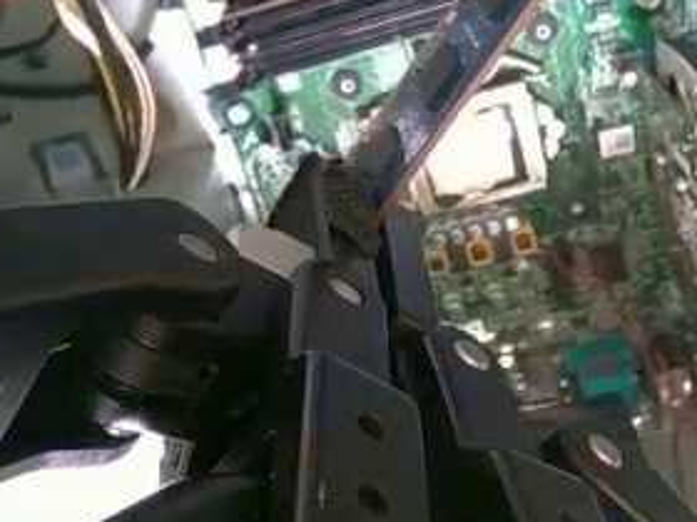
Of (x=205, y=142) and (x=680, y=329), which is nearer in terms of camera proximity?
(x=205, y=142)

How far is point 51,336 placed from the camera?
9.3cm

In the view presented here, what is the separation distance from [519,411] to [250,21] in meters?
0.265

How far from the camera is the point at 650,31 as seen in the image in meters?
0.366

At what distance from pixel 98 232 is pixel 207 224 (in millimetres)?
17

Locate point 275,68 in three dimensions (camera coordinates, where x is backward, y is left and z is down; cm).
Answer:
(-36.6, 2.8, -7.2)

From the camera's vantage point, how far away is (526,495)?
0.300ft

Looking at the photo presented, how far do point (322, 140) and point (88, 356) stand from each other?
11.44 inches

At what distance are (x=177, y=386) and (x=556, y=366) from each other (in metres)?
0.348

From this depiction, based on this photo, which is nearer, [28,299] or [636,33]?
[28,299]

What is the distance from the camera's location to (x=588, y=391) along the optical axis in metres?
0.415

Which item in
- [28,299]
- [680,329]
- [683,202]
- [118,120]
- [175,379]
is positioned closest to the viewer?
[28,299]

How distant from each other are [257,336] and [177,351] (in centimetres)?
1.0

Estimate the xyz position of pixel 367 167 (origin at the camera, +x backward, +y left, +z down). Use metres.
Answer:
(-0.162, -0.003, -0.015)

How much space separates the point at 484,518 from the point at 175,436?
0.121 ft

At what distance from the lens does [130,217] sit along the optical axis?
10.7cm

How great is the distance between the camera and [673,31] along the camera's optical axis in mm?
366

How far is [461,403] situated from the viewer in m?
0.111

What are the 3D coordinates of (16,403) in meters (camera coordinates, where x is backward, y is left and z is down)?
(-0.095, 0.033, 0.014)

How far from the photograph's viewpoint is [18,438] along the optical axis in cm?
9.9

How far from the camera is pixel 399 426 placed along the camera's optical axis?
0.308ft

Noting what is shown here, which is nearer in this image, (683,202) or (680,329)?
(683,202)

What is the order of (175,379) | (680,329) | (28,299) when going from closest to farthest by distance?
(28,299) < (175,379) < (680,329)
